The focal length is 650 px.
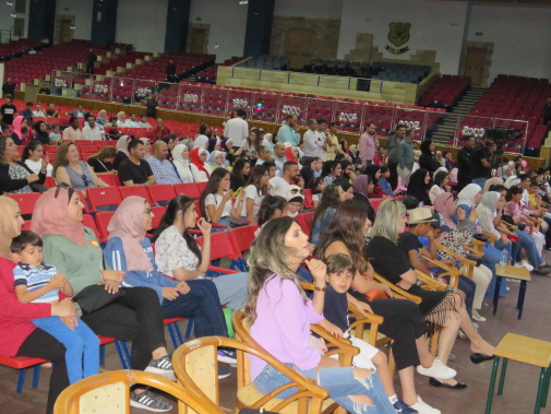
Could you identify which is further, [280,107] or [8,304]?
[280,107]

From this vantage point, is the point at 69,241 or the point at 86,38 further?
the point at 86,38

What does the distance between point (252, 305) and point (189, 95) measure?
1710 centimetres

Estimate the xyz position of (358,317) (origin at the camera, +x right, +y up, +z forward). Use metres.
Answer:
(0.54, -0.72, 4.19)

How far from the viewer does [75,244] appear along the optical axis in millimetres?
3904

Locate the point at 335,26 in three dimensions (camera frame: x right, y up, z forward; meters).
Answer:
(2.41, 7.22, 25.88)

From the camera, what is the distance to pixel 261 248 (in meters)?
3.23

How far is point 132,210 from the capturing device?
13.6ft

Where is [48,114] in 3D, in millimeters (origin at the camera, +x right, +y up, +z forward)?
(-5251, 2149, 15209)

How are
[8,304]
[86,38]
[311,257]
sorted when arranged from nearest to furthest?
[8,304] < [311,257] < [86,38]

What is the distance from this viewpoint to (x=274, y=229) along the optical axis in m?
3.26

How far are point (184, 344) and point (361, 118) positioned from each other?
15117mm

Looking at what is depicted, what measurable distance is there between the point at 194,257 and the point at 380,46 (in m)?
21.4

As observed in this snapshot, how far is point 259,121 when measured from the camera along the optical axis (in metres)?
18.4

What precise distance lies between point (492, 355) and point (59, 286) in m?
3.39

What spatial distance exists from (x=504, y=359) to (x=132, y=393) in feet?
8.25

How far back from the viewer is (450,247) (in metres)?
6.39

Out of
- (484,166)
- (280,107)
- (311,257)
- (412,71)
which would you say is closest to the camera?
(311,257)

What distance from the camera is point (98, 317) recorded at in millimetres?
3828

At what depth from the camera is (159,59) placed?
91.1 feet

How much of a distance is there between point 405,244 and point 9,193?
11.5 ft

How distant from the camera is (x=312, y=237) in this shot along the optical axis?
6.03m

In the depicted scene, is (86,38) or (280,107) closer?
(280,107)
